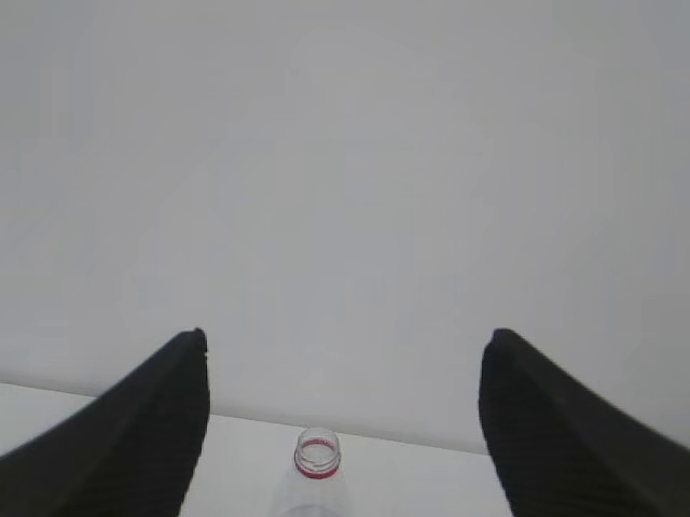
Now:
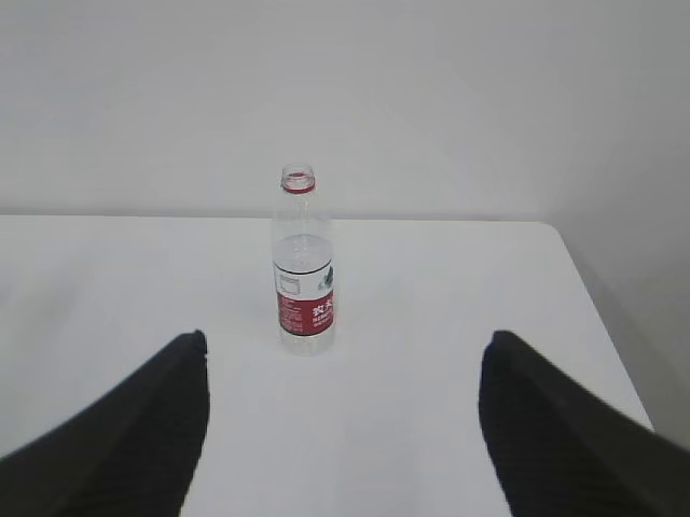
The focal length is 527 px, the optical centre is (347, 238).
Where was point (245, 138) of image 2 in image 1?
[259, 330]
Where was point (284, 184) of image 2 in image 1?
[298, 462]
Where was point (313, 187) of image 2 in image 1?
[335, 471]
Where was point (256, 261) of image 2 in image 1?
[248, 492]
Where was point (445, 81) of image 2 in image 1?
[503, 298]
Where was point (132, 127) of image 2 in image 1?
[131, 305]
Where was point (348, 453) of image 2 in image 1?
out of view
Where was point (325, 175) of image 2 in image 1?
[347, 381]
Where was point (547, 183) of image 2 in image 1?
hidden
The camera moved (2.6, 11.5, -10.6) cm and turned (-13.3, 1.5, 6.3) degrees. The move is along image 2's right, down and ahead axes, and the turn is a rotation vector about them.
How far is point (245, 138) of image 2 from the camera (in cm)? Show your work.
In image 1: (259, 330)
Lens distortion: small
Without the rotation = (259, 330) rotated by (13.3, -1.5, -6.3) degrees = (250, 217)
Shift in y = 217 - 138 = 79 px
Pixels from centre = 217 - 238 = -21 px
Depth = (focal length * move down - pixels from centre * move ahead) / shift = (527 * 11.5 - (-21) * (-10.6)) / 79 = (6060.5 - 222.6) / 79 = 5837.9 / 79 = 73.9 cm
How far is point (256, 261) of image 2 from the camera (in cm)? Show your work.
In image 1: (248, 492)
Lens distortion: small
Without the rotation = (248, 492) rotated by (13.3, -1.5, -6.3) degrees = (262, 364)
Shift in y = 364 - 261 = 103 px
Pixels from centre = 364 - 238 = 126 px
Depth = (focal length * move down - pixels from centre * move ahead) / shift = (527 * 11.5 - 126 * (-10.6)) / 103 = (6060.5 - (-1335.6)) / 103 = 7396.1 / 103 = 71.8 cm
